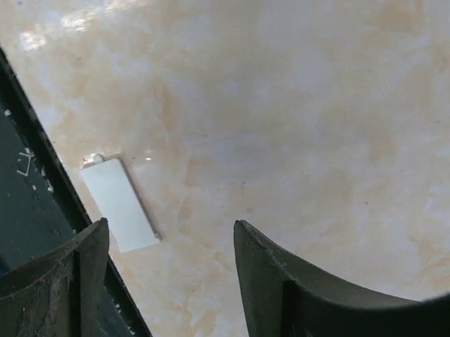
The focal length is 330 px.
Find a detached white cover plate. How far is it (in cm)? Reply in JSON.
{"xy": [107, 180], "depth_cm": 18.3}
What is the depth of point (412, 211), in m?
0.191
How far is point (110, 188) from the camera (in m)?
0.185
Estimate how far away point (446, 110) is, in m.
0.162
